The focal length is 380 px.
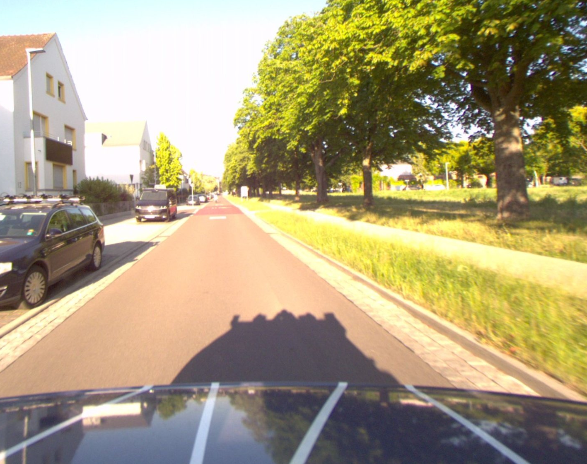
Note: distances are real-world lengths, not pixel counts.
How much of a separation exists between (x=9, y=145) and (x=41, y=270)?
15351mm

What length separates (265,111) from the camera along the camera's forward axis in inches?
1140

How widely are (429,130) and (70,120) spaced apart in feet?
70.4

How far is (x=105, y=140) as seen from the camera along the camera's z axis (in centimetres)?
4297

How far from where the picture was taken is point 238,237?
11478mm

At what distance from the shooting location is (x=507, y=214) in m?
11.8

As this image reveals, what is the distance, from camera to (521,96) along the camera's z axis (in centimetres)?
1309

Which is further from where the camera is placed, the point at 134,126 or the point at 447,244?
the point at 134,126

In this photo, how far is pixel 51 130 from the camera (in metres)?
19.5

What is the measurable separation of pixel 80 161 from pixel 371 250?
78.0 ft

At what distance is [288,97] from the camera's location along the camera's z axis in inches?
814

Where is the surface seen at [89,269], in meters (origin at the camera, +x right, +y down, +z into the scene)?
(-4.21, 0.81, 7.12)

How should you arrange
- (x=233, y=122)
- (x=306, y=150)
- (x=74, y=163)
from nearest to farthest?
1. (x=74, y=163)
2. (x=233, y=122)
3. (x=306, y=150)

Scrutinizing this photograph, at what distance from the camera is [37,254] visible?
5001mm

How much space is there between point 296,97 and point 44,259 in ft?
52.0

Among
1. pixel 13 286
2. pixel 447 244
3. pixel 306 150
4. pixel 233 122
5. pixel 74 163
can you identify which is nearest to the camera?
pixel 13 286

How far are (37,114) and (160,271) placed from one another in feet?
55.3

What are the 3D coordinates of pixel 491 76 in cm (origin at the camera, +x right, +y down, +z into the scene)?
(475, -394, 1033)

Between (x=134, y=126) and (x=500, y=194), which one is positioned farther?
(x=134, y=126)

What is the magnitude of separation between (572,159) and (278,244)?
6256 centimetres

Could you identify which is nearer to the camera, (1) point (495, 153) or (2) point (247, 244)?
(2) point (247, 244)

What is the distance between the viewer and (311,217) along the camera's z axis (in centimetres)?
1476

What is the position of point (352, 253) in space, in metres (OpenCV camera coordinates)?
(1.03, 0.40, 7.93)
